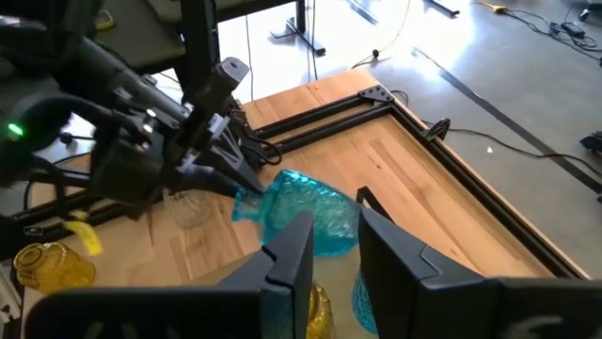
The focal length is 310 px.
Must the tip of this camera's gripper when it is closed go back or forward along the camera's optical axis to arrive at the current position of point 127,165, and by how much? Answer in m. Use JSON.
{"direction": "forward", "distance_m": 0.101}

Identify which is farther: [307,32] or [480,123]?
[307,32]

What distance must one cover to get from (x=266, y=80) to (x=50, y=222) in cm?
182.5

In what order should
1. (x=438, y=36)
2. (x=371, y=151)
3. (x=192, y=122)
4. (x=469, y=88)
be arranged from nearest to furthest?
(x=192, y=122) < (x=371, y=151) < (x=469, y=88) < (x=438, y=36)

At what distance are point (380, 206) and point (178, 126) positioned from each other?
21.7 centimetres

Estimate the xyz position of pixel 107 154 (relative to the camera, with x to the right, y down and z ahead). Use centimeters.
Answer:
(-13.5, -1.0, 20.4)

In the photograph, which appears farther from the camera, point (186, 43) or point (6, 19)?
point (186, 43)

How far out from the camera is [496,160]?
169.4 cm

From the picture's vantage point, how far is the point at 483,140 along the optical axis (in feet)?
5.864

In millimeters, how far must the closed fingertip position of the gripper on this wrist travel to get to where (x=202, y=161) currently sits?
189

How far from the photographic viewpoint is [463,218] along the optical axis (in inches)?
20.46

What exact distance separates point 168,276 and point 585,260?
1694 millimetres

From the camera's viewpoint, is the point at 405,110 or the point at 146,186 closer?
the point at 146,186

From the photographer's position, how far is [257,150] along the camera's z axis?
58.9 centimetres

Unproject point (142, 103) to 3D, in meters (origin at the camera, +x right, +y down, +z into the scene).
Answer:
(-0.136, -0.055, 0.250)

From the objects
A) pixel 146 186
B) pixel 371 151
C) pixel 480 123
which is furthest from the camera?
pixel 480 123

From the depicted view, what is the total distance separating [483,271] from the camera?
46.3cm

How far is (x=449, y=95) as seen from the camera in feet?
6.737

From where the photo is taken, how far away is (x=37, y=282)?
39.8 cm

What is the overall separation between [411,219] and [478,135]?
157.4 cm

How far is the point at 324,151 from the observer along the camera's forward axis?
2.045 ft

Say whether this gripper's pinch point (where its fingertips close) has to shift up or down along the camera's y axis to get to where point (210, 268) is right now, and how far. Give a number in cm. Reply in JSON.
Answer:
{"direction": "down", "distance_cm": 13.7}

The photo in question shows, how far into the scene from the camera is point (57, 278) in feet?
1.348

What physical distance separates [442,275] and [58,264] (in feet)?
1.684

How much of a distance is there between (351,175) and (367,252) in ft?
1.633

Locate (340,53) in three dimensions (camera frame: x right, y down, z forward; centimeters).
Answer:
(26.8, -92.0, 241.0)

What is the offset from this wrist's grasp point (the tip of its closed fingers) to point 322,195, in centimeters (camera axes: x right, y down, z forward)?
(0.4, 0.7, 19.1)
